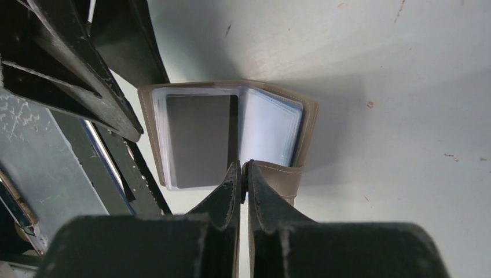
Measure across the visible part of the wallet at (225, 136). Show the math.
Actual span ≈ 11.8 cm
Edge pixels: (147, 127), (308, 147)
Span in pixels = √((308 - 147)² + (147 - 127)²) = 162 px
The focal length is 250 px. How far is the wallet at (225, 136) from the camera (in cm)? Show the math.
Distance from the camera = focal length · actual span / span in pixels = 250 · 11.8 / 162 = 18.2 cm
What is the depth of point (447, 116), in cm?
14.8
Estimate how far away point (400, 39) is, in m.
0.145
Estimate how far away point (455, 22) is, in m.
0.132
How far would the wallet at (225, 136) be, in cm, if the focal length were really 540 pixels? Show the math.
Distance from the camera = focal length · actual span / span in pixels = 540 · 11.8 / 162 = 39.3 cm
